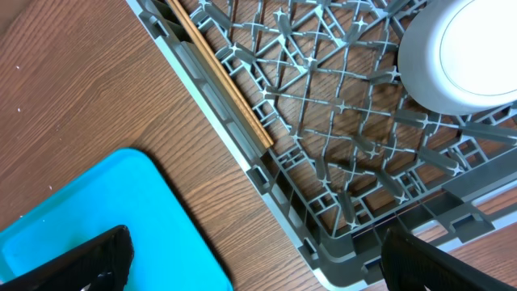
Give the lateral move that would center the gripper on the grey dish rack near (338,246). -> right: 4.0 inches
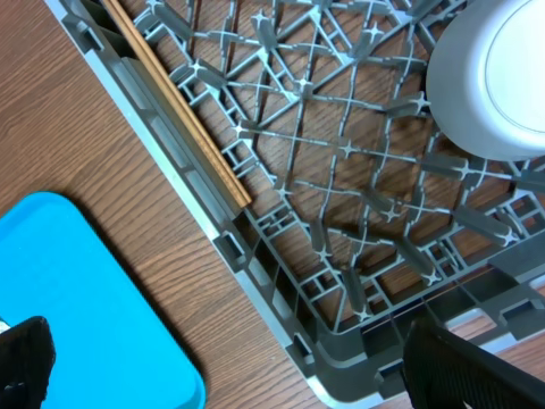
Give the lateral move that would center the gripper on the grey dish rack near (342,348). -> right: 3.9 inches
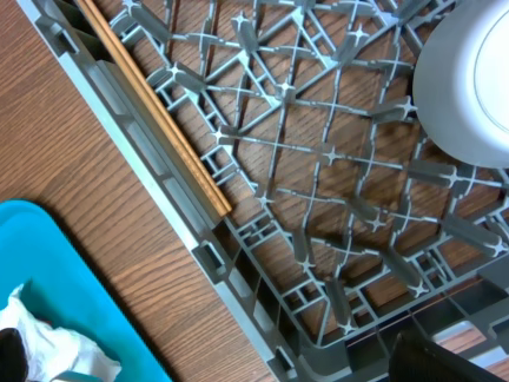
Give the lateral move that would center the gripper on the grey dish rack near (325,363). -> right: 3.9 inches
